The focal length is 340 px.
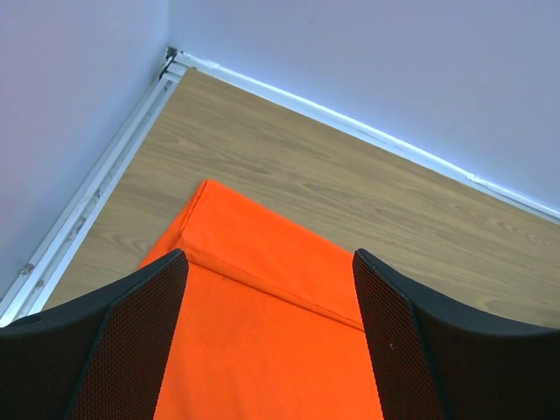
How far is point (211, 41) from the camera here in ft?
1.842

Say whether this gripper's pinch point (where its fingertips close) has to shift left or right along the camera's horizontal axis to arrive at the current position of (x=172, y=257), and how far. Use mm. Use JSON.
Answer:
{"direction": "left", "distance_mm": 36}

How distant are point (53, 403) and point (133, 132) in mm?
474

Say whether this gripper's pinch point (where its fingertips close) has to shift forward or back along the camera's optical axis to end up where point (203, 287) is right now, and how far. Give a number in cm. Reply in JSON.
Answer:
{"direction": "forward", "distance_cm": 23.9}

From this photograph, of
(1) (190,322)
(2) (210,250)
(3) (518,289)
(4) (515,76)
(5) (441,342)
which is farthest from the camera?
(3) (518,289)

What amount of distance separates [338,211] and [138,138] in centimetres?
30.2

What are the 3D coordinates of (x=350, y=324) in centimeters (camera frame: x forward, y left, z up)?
(42.5, -8.4, -13.6)

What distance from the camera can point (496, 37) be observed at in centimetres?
47.4

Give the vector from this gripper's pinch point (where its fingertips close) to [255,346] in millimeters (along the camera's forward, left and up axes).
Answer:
(224, 23, -127)

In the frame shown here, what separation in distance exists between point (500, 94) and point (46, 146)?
63.1 cm

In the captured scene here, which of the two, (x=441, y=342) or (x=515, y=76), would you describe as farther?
(x=515, y=76)

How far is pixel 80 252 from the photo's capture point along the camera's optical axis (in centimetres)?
36.2

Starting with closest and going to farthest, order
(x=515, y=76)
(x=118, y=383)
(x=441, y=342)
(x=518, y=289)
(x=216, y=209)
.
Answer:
(x=441, y=342) < (x=118, y=383) < (x=216, y=209) < (x=515, y=76) < (x=518, y=289)

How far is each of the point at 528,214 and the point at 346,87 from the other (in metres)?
0.443

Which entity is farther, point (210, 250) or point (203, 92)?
point (203, 92)

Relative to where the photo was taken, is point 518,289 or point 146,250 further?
point 518,289

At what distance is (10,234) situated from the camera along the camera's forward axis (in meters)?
0.337

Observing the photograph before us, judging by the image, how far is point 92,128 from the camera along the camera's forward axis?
425mm

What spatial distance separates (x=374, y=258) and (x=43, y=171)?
367 millimetres

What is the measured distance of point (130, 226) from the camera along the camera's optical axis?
0.395 meters

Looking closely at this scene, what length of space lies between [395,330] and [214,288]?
12.60 inches

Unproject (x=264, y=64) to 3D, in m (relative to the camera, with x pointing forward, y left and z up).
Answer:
(0.577, 0.030, 0.255)

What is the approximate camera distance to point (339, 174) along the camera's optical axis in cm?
54.8

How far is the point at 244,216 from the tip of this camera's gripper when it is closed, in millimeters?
303

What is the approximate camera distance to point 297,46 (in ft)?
1.782

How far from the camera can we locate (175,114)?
1.632ft

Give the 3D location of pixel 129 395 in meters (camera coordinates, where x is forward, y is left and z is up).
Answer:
(0.094, 0.043, -0.050)
